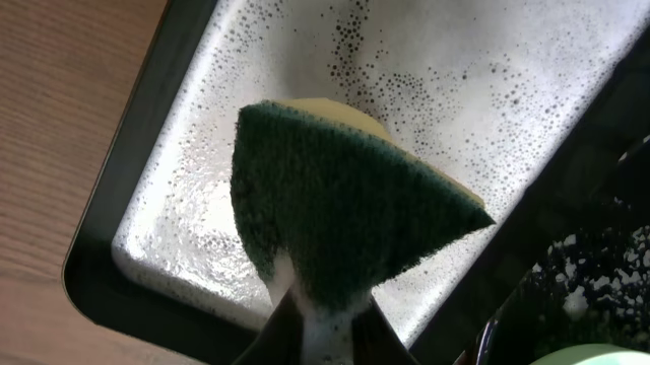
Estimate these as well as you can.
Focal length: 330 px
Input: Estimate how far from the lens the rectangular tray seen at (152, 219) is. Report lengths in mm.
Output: approximately 168 mm
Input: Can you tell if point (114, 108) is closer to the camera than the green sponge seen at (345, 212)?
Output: nope
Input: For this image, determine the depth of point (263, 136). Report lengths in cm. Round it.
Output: approximately 8 cm
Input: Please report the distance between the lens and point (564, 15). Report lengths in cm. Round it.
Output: approximately 15 cm
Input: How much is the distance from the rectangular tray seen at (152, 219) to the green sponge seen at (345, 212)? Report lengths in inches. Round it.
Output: approximately 5 in
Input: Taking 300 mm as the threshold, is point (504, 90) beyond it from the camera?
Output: nope
